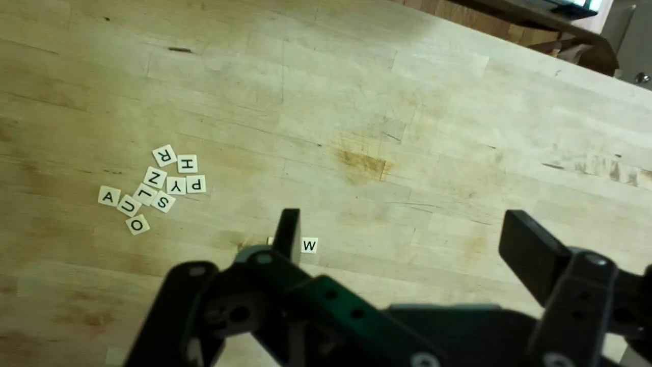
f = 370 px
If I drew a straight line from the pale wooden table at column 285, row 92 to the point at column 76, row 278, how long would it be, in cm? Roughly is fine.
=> 30
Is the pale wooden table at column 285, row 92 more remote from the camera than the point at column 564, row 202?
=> nope
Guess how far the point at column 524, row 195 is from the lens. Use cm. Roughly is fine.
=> 46
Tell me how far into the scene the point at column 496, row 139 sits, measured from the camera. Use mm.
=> 438
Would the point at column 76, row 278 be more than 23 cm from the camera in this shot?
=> yep
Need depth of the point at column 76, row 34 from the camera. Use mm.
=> 346
